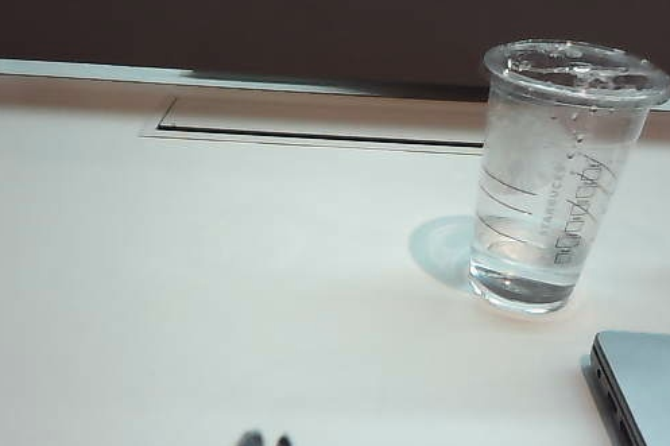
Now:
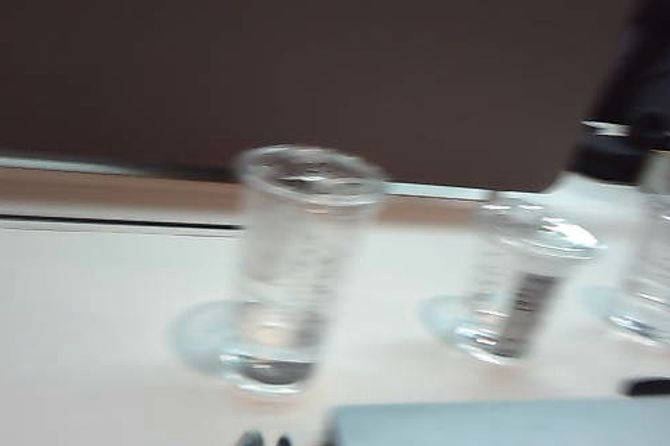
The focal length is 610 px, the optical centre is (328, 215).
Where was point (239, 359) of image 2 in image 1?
[486, 274]
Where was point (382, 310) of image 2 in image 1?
[645, 235]
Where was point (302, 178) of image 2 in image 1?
[564, 71]
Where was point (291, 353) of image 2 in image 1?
[546, 272]
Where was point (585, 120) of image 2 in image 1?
out of view
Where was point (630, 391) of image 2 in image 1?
out of view
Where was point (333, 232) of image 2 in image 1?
[604, 134]
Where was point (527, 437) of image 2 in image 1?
out of view
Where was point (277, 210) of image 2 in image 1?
[535, 110]
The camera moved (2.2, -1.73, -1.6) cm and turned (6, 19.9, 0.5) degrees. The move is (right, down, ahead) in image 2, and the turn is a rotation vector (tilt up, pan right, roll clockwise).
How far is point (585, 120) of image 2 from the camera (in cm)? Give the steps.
In image 1: out of view, so can't triangulate
Depth by eye ≈ 85.7 cm
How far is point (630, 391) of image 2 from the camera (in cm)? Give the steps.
In image 1: out of view, so can't triangulate
Depth by eye ≈ 49.2 cm
